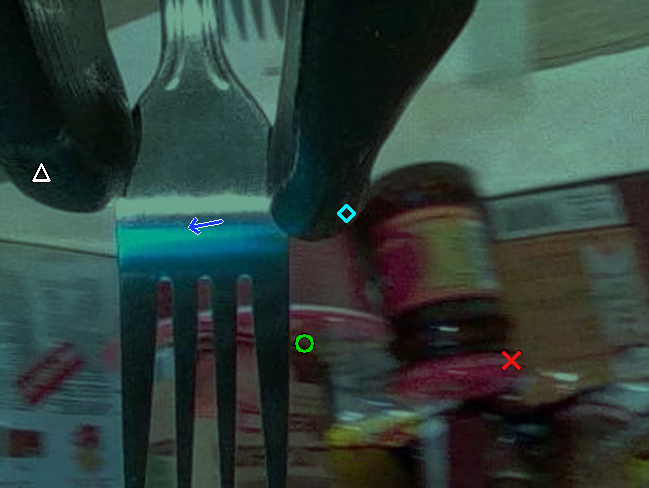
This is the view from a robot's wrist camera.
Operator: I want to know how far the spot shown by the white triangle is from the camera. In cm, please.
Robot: 8.2 centimeters.
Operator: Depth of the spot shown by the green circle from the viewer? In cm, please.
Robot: 32.0 centimeters.
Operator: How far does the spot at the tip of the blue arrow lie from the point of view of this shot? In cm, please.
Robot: 11.5 centimeters.
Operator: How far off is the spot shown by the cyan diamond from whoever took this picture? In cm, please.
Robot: 9.9 centimeters.
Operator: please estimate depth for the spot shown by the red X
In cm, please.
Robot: 32.4 centimeters.
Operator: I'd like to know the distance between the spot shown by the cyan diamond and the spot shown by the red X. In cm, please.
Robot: 24.5 centimeters.
